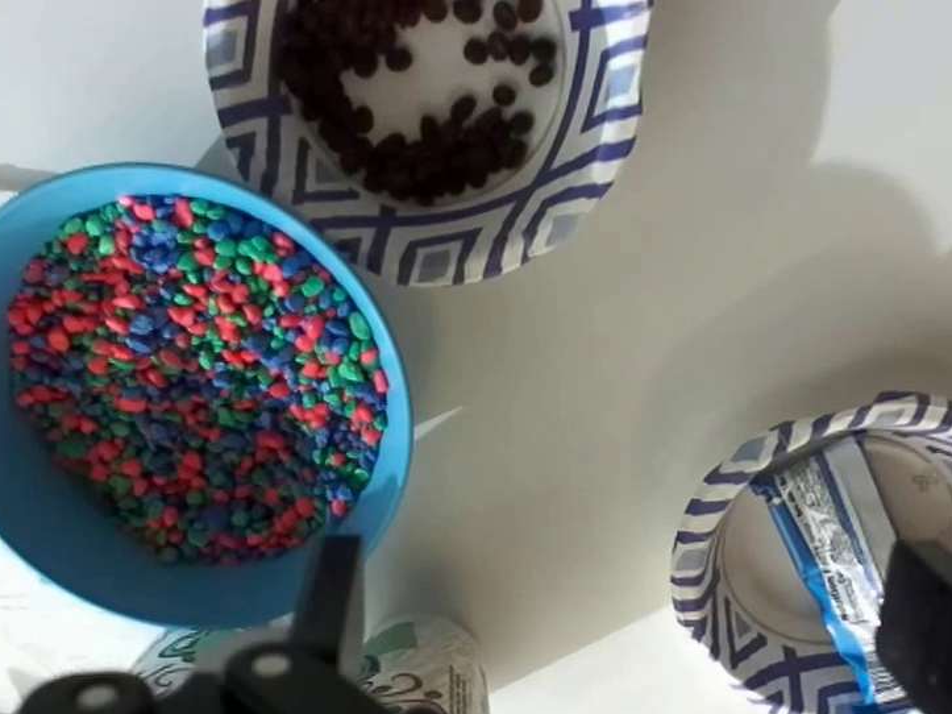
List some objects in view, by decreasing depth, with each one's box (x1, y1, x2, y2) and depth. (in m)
1. blue white wrapper packet: [752, 437, 906, 711], 0.388 m
2. colorful pebble: [8, 196, 388, 564], 0.373 m
3. patterned paper bowl: [204, 0, 652, 286], 0.335 m

